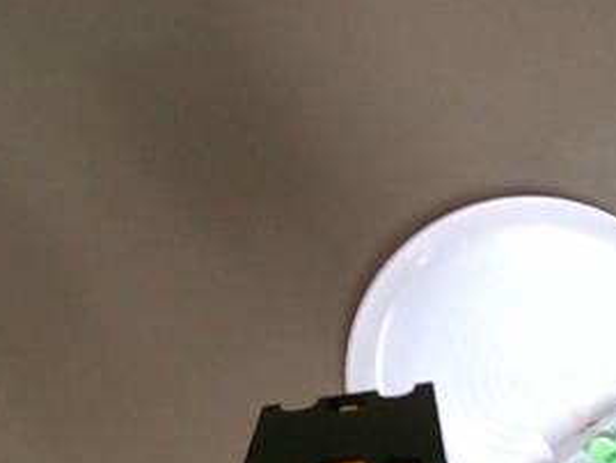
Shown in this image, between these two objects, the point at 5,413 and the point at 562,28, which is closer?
the point at 562,28

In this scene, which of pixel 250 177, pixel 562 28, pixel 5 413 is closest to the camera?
pixel 562 28

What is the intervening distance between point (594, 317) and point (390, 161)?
0.428ft

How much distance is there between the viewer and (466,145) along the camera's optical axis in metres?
0.448

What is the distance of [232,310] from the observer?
476 millimetres

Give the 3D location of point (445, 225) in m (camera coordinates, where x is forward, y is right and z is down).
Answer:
(0.439, 0.068, -0.003)

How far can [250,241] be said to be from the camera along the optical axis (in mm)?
472

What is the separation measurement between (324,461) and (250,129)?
0.356m

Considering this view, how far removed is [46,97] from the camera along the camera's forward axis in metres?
0.488

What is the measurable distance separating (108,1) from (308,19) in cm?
10.0

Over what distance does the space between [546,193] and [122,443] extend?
10.34 inches

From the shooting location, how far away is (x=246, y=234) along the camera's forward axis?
47.2cm

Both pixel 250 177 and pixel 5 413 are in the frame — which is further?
pixel 5 413

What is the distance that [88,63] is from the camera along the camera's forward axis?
1.586 ft

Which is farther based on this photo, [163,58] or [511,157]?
[163,58]

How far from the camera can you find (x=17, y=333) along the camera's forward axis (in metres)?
0.499

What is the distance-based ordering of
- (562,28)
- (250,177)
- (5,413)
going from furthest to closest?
(5,413) > (250,177) > (562,28)

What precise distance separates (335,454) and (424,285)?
33.1 cm

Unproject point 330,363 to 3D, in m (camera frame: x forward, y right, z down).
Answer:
(0.467, 0.012, 0.069)

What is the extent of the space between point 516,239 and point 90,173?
0.727 feet

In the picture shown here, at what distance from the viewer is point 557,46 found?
437mm

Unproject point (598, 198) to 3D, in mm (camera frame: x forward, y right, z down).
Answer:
(436, 146, -18)

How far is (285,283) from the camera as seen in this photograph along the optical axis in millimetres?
470
